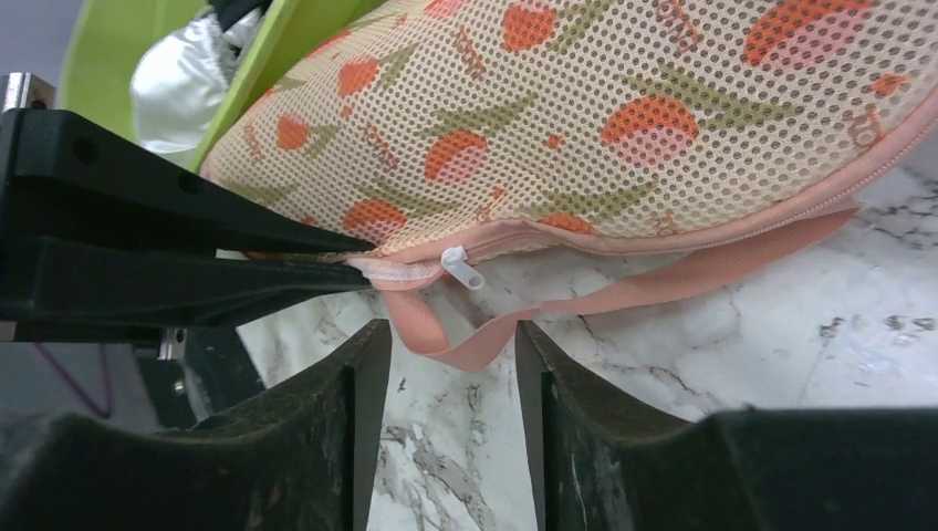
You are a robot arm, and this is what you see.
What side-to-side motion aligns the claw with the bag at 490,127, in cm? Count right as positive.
1.5
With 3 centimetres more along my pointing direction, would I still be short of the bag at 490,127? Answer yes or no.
Yes.
